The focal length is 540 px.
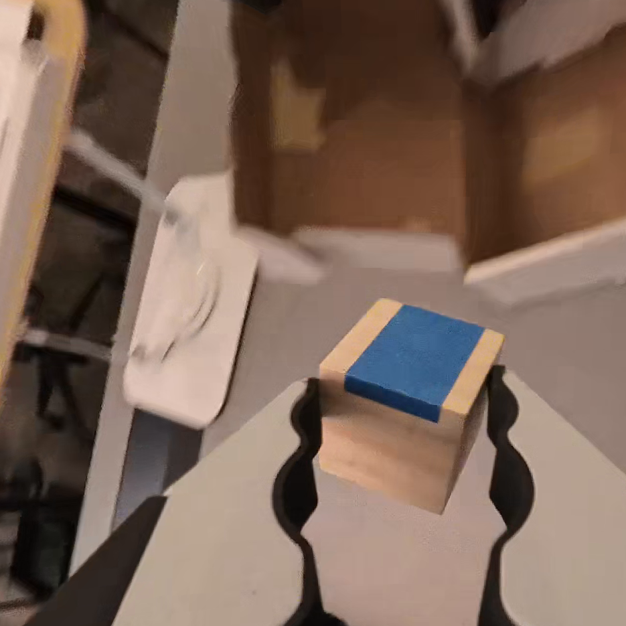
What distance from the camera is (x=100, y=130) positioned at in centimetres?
272.6

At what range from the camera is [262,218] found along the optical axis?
0.935 ft

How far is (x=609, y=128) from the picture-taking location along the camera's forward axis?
31.6cm

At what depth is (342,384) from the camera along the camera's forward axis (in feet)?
0.441

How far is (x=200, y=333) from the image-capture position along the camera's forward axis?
1.738 feet

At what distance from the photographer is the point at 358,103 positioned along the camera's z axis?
337mm
